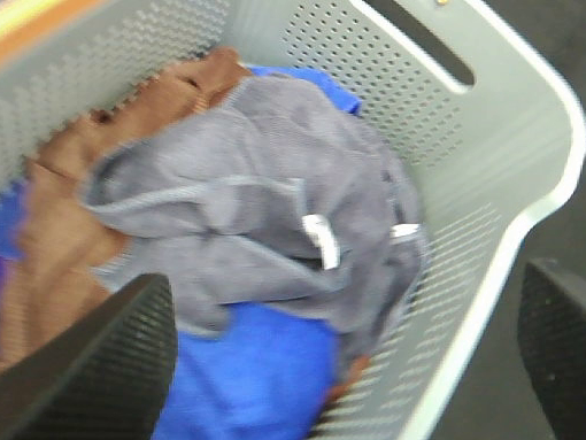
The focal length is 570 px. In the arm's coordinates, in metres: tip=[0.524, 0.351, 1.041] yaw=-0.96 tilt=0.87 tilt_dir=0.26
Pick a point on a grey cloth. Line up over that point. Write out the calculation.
Grey cloth: pixel (211, 195)
Where the gripper would land: (149, 386)
Offset right in the image: about 0.005 m
Offset up in the image: about 0.096 m
Image right, in the arm's axes = (cos(yaw), sin(yaw)) = (cos(-0.96), sin(-0.96)) = (0.574, -0.819)
Image up, in the arm's axes = (-sin(yaw), cos(yaw)) = (0.819, 0.574)
Move = offset right * image right + offset up * image up = 0.005 * (0.574, -0.819) + 0.096 * (0.819, 0.574) = (0.081, 0.051) m
New position = tip + move = (0.524, 0.351) + (0.081, 0.051) = (0.605, 0.402) m
Distance to move = sqrt(0.081^2 + 0.051^2) = 0.096 m
Lined up already (within 0.02 m)? 0.096 >= 0.02, so no
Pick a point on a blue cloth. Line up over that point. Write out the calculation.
Blue cloth: pixel (341, 98)
Where the gripper would land: (149, 386)
Offset right in the image: about 0.115 m
Offset up in the image: about 0.225 m
Image right, in the arm's axes = (cos(yaw), sin(yaw)) = (cos(-0.96), sin(-0.96)) = (0.574, -0.819)
Image up, in the arm's axes = (-sin(yaw), cos(yaw)) = (0.819, 0.574)
Move = offset right * image right + offset up * image up = 0.115 * (0.574, -0.819) + 0.225 * (0.819, 0.574) = (0.250, 0.035) m
New position = tip + move = (0.524, 0.351) + (0.250, 0.035) = (0.774, 0.386) m
Distance to move = sqrt(0.250^2 + 0.035^2) = 0.252 m
Lined up already (within 0.02 m)? 0.252 >= 0.02, so no
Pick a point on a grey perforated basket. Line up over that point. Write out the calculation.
Grey perforated basket: pixel (493, 148)
Where the gripper would land: (149, 386)
Offset right in the image: about 0.207 m
Offset up in the image: about 0.164 m
Image right, in the arm's axes = (cos(yaw), sin(yaw)) = (cos(-0.96), sin(-0.96)) = (0.574, -0.819)
Image up, in the arm's axes = (-sin(yaw), cos(yaw)) = (0.819, 0.574)
Move = offset right * image right + offset up * image up = 0.207 * (0.574, -0.819) + 0.164 * (0.819, 0.574) = (0.253, -0.075) m
New position = tip + move = (0.524, 0.351) + (0.253, -0.075) = (0.777, 0.276) m
Distance to move = sqrt(0.253^2 + (-0.075)^2) = 0.264 m
Lined up already (within 0.02 m)? 0.264 >= 0.02, so no
